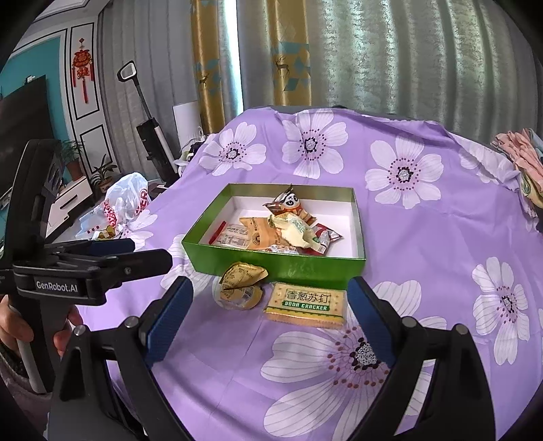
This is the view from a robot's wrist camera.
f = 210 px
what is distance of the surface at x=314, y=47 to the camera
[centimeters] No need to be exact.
Estimated at 76 cm.
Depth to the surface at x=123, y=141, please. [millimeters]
Roughly 1647 mm.
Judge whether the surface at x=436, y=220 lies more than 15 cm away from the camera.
Yes
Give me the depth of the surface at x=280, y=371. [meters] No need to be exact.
About 0.19 m from the camera.
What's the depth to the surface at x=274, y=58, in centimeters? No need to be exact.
Estimated at 85 cm.
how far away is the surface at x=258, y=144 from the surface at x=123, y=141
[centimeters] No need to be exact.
My estimate is 188 cm.
